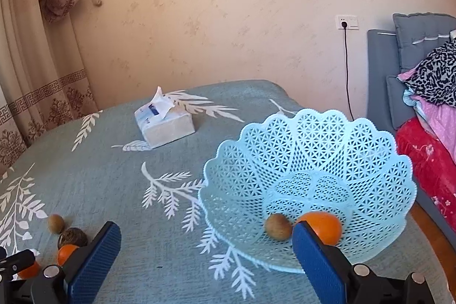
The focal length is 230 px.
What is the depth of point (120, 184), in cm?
33.6
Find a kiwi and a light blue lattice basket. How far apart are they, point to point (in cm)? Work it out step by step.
Kiwi: at (277, 226), depth ≈ 19.3 cm
Light blue lattice basket: at (335, 156), depth ≈ 24.8 cm
Gap in the image plane ≈ 11.6 cm
Depth gap = 24.8 - 19.3 = 5.5 cm
Straight-line distance = sqrt(gap in the image plane^2 + depth gap^2) = sqrt(11.6^2 + 5.5^2) = 12.8 cm
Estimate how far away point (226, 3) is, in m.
0.940
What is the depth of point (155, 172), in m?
0.342
